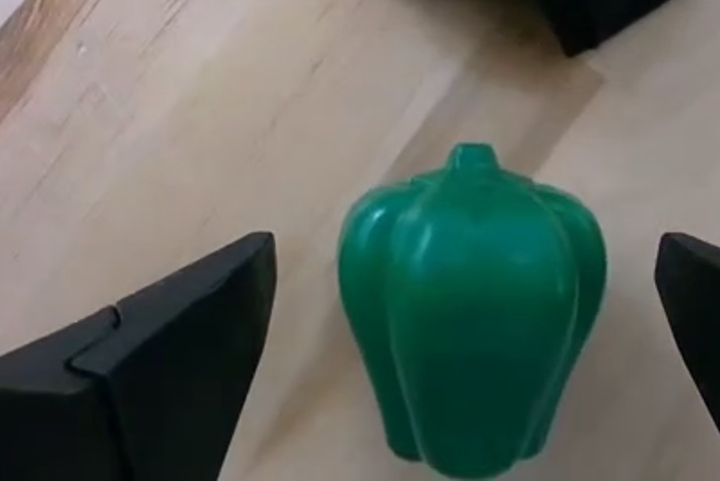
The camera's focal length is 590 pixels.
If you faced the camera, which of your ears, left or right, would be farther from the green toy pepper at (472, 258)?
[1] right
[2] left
[1]
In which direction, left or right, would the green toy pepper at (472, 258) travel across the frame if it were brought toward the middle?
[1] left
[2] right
[1]
